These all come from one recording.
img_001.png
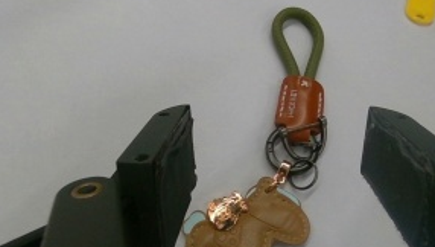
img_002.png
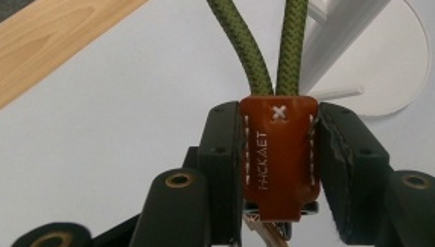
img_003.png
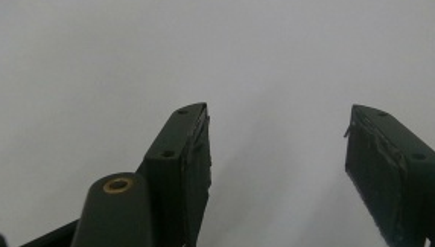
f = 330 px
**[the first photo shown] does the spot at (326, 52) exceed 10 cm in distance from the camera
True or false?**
true

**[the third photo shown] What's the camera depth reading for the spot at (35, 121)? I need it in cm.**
15.2 cm

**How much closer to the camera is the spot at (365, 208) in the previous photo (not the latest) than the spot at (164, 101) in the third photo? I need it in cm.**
8.0 cm

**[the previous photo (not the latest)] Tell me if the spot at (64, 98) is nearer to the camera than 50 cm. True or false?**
true

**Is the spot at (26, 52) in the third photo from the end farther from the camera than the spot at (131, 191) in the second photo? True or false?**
false

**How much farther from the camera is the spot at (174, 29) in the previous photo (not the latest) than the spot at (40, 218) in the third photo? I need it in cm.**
20.0 cm

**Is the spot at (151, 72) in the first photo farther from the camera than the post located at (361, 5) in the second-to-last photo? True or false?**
true

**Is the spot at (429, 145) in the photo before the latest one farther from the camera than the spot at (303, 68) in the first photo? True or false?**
true

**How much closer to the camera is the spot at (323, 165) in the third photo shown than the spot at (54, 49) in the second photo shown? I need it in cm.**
20.2 cm

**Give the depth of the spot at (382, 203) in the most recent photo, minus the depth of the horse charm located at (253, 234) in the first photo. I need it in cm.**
-6.4 cm

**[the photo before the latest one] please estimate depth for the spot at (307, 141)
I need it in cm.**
9.5 cm

